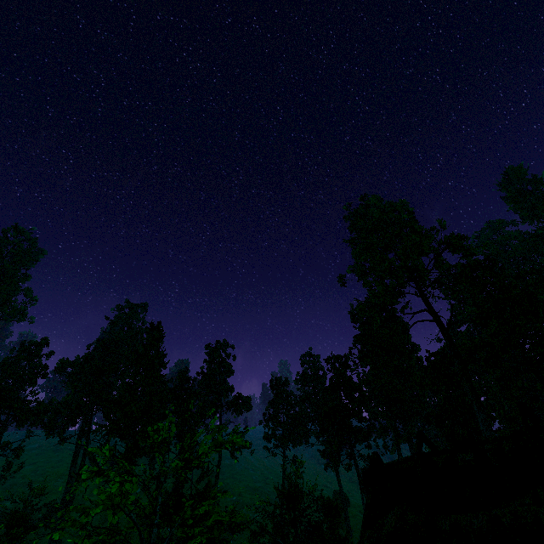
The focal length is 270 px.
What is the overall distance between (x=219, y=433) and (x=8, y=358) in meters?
45.0

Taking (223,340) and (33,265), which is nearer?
(223,340)

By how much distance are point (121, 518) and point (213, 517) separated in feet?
167

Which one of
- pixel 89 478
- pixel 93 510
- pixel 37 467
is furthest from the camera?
pixel 37 467

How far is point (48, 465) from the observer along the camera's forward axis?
65.8m

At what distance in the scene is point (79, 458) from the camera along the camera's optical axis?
7219 cm

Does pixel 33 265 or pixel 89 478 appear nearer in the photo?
pixel 89 478

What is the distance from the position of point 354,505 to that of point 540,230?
7551cm

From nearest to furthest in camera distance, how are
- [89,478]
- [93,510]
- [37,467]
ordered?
[93,510] < [89,478] < [37,467]

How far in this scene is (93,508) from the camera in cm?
1252

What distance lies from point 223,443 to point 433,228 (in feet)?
133

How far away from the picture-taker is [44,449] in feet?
249

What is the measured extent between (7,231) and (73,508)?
7453 cm

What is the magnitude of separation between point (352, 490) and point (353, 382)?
5738cm

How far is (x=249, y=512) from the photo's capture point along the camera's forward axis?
168 feet

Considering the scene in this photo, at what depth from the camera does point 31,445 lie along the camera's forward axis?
76.8 metres

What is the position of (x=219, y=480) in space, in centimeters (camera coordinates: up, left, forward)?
(-5001, 1253, 6519)

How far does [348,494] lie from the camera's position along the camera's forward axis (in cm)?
7394

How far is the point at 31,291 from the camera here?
6106 cm

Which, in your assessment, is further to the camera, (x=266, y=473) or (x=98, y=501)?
(x=266, y=473)

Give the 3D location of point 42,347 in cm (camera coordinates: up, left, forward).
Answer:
(-1264, 3865, 4572)

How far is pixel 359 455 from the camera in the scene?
163 ft

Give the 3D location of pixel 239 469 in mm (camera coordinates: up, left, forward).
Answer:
(-53402, 8843, 73500)
